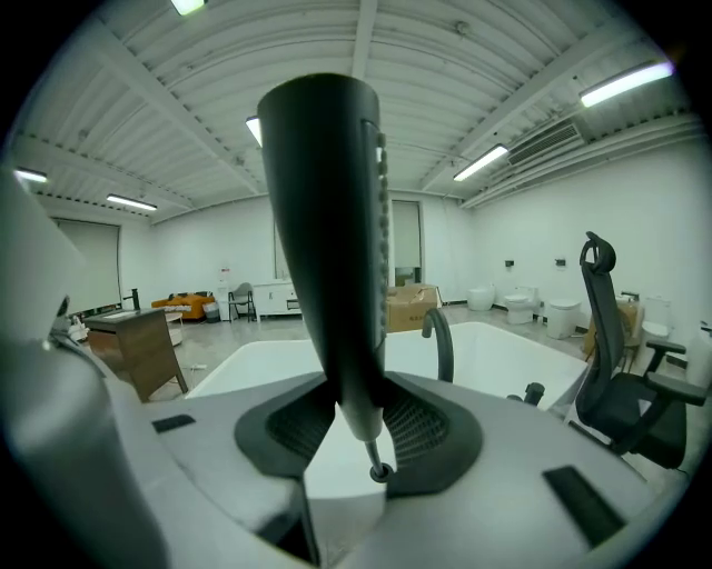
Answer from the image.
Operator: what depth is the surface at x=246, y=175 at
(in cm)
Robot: 240 cm
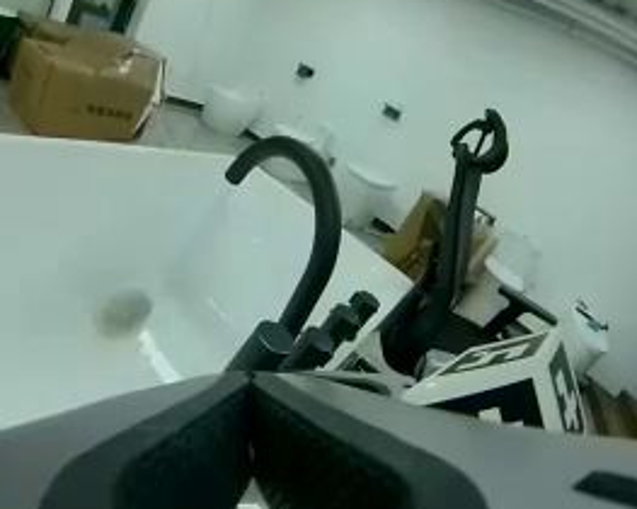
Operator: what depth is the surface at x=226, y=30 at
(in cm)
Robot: 378 cm
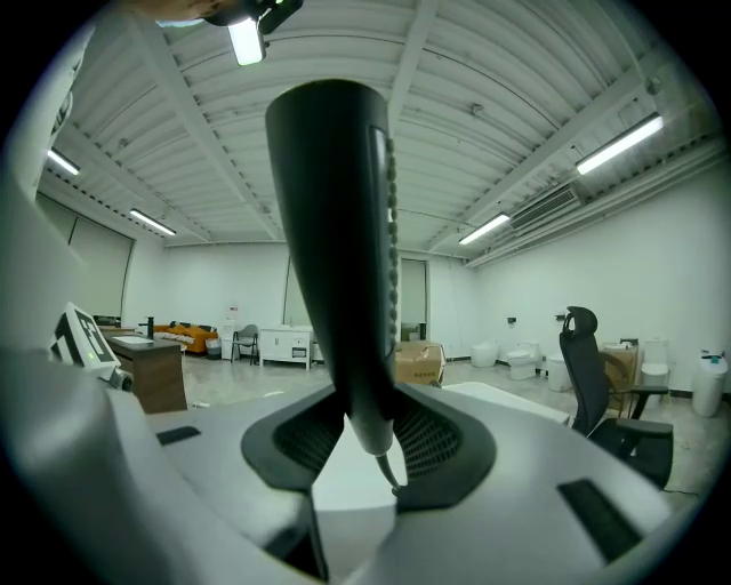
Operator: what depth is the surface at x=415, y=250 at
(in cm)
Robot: 401 cm
